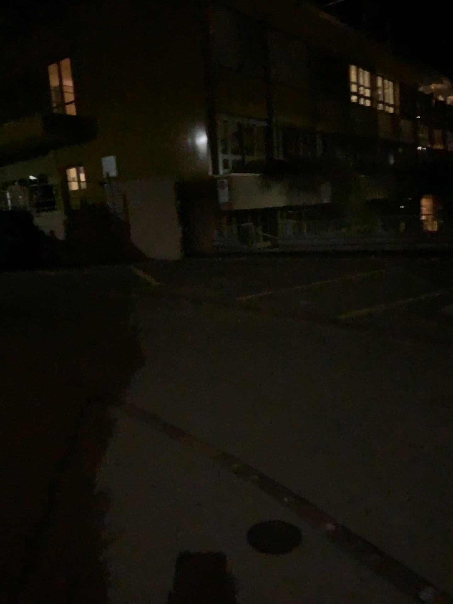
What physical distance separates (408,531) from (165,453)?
1.60 meters

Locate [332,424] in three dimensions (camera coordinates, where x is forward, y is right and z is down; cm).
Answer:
(367, 78, 94)

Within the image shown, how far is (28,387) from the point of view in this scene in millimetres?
4816

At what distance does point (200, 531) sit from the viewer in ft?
8.20

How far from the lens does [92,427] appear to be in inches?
153

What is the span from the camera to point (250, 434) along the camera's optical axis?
3600mm

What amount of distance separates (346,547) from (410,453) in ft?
3.51

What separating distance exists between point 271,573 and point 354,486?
0.83m

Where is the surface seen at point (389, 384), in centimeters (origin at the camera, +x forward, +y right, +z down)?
(442, 144, 78)

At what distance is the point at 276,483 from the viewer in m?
2.92

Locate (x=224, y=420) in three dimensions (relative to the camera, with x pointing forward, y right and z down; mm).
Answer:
(3879, -10, 960)

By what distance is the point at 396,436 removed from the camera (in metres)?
3.43

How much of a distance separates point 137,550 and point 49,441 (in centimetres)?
154

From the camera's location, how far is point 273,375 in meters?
4.84

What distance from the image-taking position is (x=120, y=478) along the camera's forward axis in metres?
3.06

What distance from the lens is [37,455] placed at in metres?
3.43
